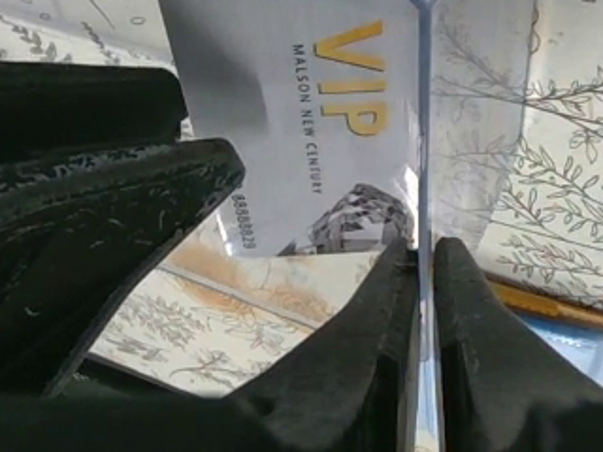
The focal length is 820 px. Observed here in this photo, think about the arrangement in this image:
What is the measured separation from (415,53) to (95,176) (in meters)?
0.058

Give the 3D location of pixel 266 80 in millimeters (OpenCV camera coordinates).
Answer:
(-6, -28, 155)

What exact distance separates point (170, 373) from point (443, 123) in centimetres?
29.7

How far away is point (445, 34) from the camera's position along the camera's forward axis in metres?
0.138

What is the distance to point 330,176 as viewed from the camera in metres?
0.170

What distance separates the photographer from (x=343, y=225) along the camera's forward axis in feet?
0.593

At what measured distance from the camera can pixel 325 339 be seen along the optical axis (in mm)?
99

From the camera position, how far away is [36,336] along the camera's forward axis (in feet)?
0.452

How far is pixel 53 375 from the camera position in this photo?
0.141 m

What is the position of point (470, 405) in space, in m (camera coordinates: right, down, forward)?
(0.016, 0.017, 0.076)

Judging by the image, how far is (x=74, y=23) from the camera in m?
0.250

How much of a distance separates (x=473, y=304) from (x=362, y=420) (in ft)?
0.127

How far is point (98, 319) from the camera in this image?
14.5 centimetres

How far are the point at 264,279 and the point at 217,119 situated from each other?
15.5 cm

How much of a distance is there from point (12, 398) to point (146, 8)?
20.4 cm

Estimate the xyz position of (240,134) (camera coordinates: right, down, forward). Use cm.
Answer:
(-1.1, -1.8, 16.4)

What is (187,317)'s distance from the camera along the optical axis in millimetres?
368
